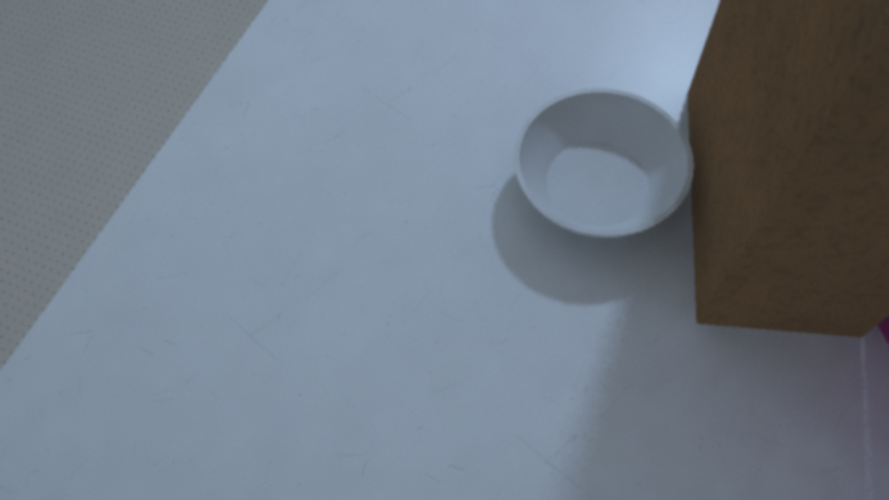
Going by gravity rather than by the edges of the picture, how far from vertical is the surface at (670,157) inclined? 33 deg
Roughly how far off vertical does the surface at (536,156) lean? 38 deg
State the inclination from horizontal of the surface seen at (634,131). 51 deg
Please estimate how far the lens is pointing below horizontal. 62 deg
